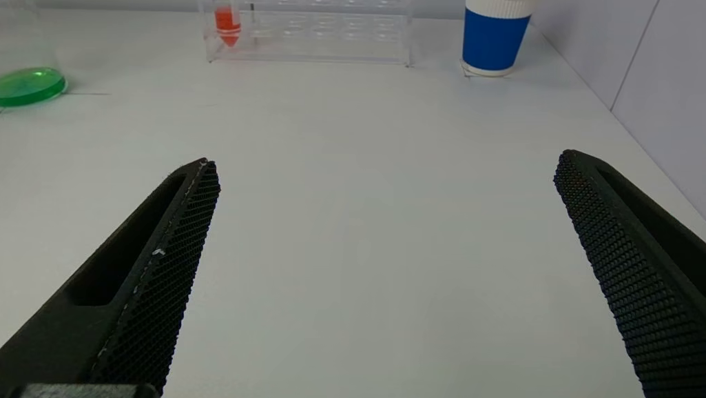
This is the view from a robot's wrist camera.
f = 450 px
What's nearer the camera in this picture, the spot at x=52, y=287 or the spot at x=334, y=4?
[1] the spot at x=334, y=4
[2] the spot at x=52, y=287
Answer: [2]
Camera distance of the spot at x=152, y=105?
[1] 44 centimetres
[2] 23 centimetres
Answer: [1]
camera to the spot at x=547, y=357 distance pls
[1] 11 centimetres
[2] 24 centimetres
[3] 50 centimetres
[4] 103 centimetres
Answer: [2]
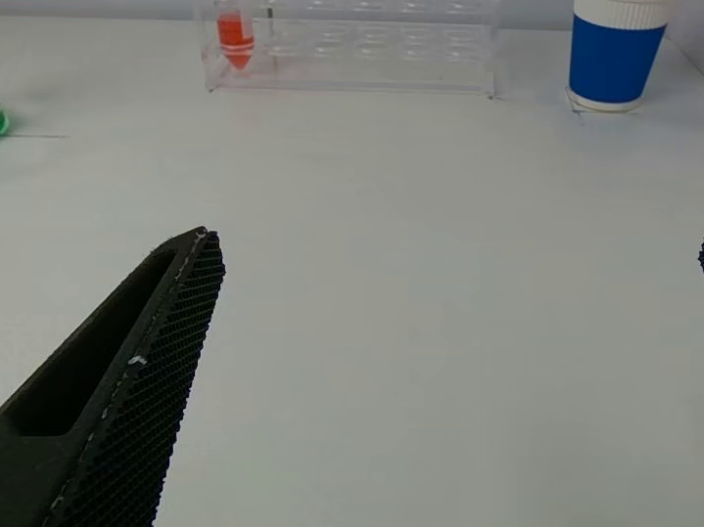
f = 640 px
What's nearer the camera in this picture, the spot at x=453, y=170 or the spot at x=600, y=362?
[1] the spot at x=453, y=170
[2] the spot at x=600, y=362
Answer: [2]
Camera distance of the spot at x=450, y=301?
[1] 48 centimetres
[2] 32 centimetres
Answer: [2]
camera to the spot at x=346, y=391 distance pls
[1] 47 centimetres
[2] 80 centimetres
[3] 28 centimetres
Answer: [3]
